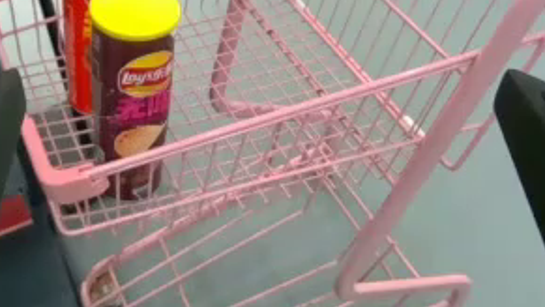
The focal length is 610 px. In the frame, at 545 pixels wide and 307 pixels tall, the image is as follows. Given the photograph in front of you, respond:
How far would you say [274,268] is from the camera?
1219 millimetres

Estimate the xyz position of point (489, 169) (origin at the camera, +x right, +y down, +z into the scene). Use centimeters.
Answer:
(47.2, 3.1, 143.2)

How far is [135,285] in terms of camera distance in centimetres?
116.2

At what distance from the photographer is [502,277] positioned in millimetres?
1293

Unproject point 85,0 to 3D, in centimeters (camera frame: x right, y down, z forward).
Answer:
(-17.6, -14.3, 56.1)

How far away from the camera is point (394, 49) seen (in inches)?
64.39

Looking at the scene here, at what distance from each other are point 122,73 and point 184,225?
30.84 inches

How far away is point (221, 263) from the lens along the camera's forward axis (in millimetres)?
1218

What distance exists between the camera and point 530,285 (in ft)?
4.228

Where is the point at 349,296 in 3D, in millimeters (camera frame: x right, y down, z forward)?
(93, 178, 810)

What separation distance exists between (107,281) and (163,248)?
0.134 m

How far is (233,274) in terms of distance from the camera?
1208 millimetres

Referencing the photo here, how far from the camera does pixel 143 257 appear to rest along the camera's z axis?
120.2cm

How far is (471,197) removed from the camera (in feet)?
4.570
